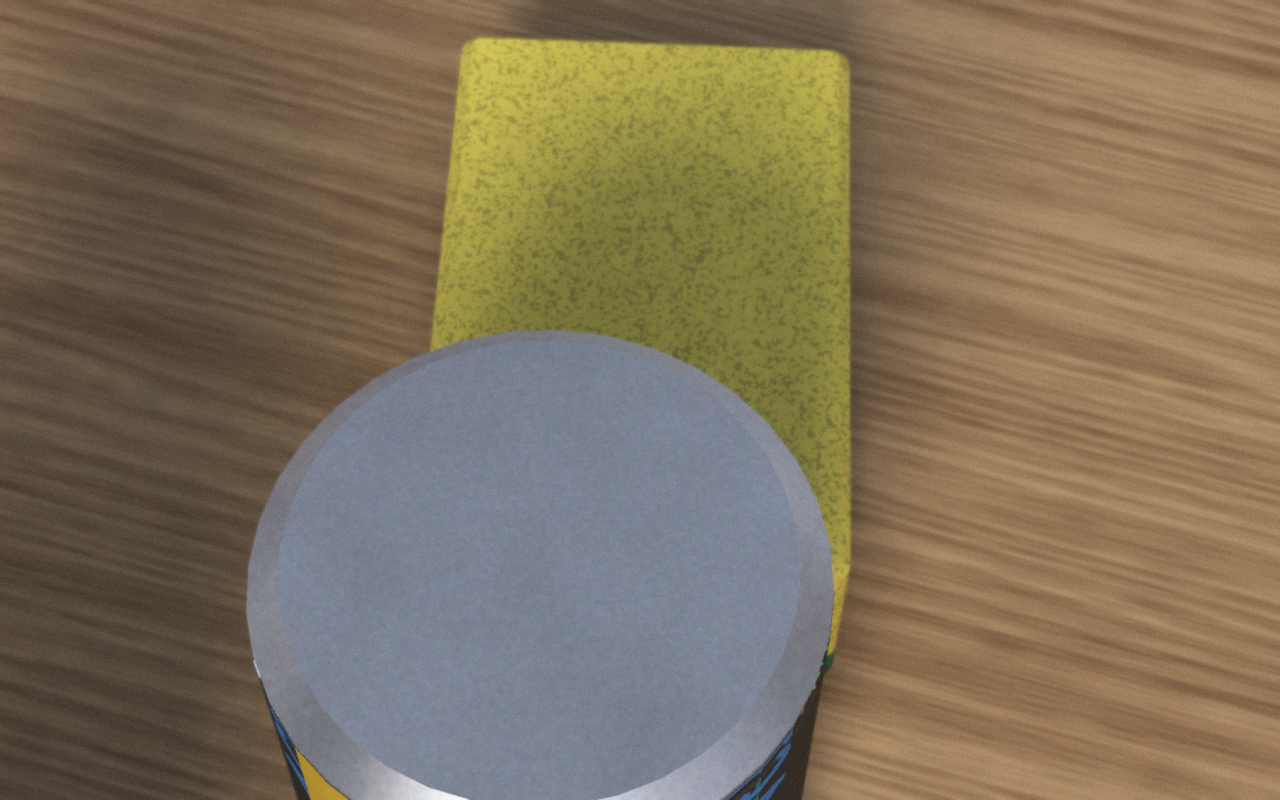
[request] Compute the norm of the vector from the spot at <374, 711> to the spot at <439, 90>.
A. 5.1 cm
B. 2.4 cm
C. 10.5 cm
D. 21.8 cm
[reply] D
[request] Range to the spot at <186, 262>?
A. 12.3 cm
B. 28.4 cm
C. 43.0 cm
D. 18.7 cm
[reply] C
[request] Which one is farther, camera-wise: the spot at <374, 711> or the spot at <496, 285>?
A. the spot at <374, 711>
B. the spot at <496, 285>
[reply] B
